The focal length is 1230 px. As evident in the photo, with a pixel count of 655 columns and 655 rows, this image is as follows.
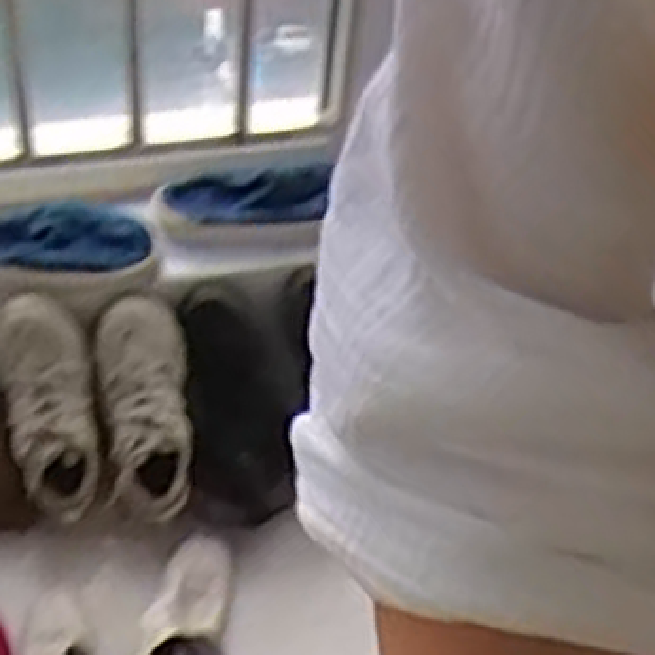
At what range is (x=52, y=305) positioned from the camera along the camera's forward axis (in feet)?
4.886

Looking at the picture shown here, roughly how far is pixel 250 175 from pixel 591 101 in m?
1.350

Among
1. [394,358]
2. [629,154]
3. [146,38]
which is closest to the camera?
[629,154]

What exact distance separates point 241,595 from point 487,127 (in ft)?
4.067

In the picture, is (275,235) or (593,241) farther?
(275,235)

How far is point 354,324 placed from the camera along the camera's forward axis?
325mm

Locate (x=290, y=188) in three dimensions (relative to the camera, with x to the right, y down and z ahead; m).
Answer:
(-0.049, -0.183, 1.619)

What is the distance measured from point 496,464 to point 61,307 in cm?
125.3

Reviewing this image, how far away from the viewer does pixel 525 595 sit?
29.3 cm

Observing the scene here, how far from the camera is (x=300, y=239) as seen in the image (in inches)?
62.20

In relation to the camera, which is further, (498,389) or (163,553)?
(163,553)

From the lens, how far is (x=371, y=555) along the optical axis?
313 millimetres

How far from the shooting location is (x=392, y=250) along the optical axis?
0.330 meters

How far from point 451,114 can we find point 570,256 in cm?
4.5

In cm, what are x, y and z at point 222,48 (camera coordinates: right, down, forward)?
(-12.2, -32.3, 142.2)

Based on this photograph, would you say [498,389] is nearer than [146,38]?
Yes

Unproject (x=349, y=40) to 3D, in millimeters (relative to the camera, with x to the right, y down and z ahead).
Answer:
(27, -360, 1549)

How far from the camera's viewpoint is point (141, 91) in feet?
4.875

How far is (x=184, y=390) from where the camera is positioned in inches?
58.90

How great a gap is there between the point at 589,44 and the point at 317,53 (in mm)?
1340

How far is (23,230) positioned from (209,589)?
49.9cm

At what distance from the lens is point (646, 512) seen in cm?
30.8

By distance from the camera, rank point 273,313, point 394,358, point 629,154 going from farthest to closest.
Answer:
point 273,313 > point 394,358 > point 629,154
